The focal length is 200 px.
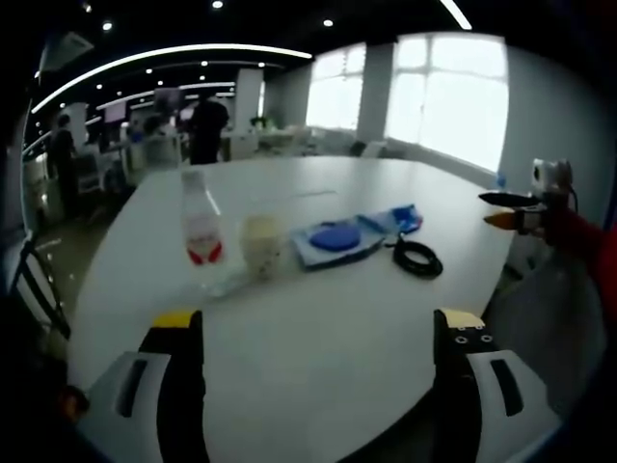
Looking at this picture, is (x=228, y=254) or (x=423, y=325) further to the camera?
(x=228, y=254)

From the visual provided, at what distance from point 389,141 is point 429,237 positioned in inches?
108.89

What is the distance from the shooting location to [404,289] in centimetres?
30.6

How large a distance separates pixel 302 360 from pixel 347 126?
385.2 centimetres

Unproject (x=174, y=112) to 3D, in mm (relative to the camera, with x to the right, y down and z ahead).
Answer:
(-2241, -1794, 2256)

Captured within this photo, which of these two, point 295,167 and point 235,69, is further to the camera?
point 235,69

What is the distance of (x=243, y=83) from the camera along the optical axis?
4350 mm

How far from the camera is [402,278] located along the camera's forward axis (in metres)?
0.332

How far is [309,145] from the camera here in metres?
2.885

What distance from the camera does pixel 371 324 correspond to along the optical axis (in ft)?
0.802

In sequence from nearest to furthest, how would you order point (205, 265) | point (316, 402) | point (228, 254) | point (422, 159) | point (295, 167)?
point (316, 402) < point (205, 265) < point (228, 254) < point (295, 167) < point (422, 159)

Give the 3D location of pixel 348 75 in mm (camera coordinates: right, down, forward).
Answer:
(603, -2837, 3056)

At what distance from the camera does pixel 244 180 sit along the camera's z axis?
72.6cm

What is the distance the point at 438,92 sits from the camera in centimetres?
187.6

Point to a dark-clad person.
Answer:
(205, 126)

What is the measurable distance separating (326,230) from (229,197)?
0.333 metres

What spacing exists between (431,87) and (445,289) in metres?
2.860

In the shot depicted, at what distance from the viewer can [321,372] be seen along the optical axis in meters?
0.180
